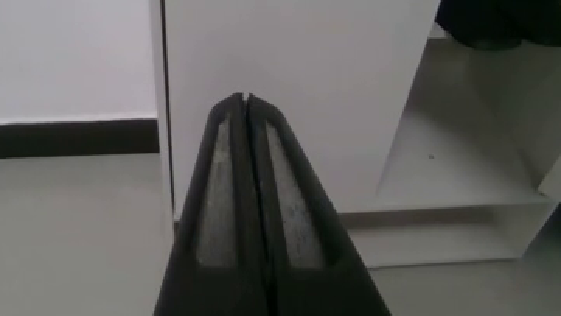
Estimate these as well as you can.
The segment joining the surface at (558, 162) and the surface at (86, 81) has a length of 673 millimeters.
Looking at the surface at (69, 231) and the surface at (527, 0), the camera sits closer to the surface at (527, 0).
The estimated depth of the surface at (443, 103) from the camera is 850 millimeters.
